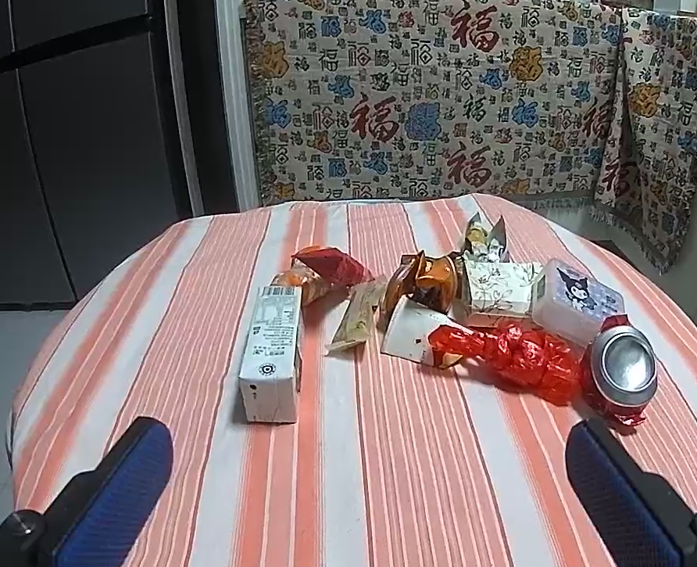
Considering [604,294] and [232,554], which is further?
[604,294]

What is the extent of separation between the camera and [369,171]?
3.822 feet

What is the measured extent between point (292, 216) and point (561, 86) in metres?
0.827

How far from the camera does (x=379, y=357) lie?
39.2 centimetres

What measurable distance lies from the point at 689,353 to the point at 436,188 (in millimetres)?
896

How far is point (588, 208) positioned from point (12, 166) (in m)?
1.640

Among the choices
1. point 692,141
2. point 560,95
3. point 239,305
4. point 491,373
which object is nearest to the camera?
point 491,373

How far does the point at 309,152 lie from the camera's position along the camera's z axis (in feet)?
3.734

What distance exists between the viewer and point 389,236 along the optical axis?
0.583 metres

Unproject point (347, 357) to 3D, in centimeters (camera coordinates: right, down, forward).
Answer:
(-0.1, 6.1, 39.4)

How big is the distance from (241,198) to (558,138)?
0.825m

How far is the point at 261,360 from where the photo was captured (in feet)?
1.062

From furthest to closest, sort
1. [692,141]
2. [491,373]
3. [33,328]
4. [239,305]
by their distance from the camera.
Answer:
1. [33,328]
2. [692,141]
3. [239,305]
4. [491,373]

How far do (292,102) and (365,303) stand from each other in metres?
0.808

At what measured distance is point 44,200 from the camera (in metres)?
1.137

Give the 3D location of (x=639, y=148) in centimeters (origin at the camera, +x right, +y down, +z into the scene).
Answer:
(71.4, -33.0, 98.2)

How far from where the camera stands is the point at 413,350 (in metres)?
0.386

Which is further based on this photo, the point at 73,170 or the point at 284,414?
the point at 73,170

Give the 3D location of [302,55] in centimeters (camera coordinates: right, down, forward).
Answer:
(-10.9, -52.6, 100.9)

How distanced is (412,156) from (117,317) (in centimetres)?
87.0

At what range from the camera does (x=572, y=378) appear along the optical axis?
327 mm

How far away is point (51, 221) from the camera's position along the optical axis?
3.849 feet
